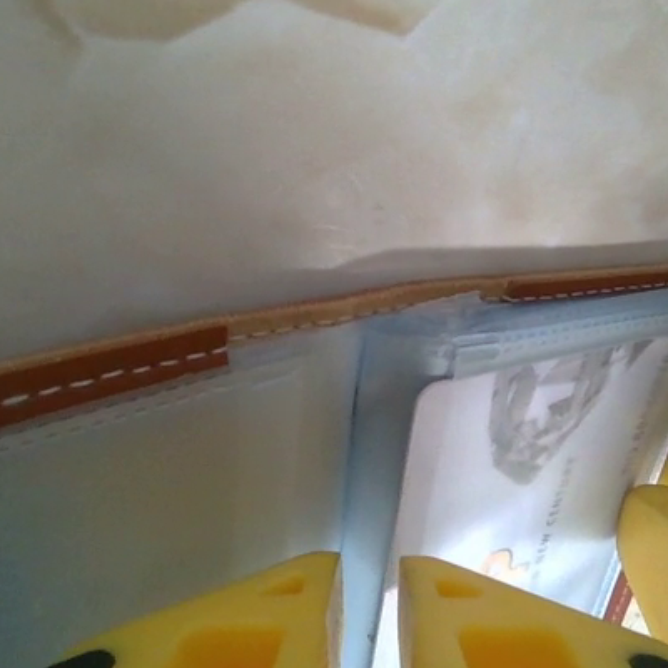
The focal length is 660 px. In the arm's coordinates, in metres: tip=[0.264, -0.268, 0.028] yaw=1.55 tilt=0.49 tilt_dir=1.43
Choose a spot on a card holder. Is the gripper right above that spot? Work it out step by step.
Card holder: at (44, 383)
Where the gripper would land: (361, 570)
Gap right in the picture ≈ -0.034 m
Gap up in the picture ≈ 0.038 m
Picture right, in the arm's axes = (cos(yaw), sin(yaw)) = (cos(1.55), sin(1.55)) = (0.021, 1.000)
Picture up, in the arm's axes = (-sin(yaw), cos(yaw)) = (-1.000, 0.021)
Move = gap right × picture right + gap up × picture up = -0.034 × (0.021, 1.000) + 0.038 × (-1.000, 0.021) = (-0.039, -0.033) m
Goal = tip + move = (0.264, -0.268) + (-0.039, -0.033) = (0.225, -0.301) m
Distance to move = √((-0.039)² + (-0.033)²) = 0.051 m
Lined up (within 0.02 m)? 0.051 ≥ 0.02, so no
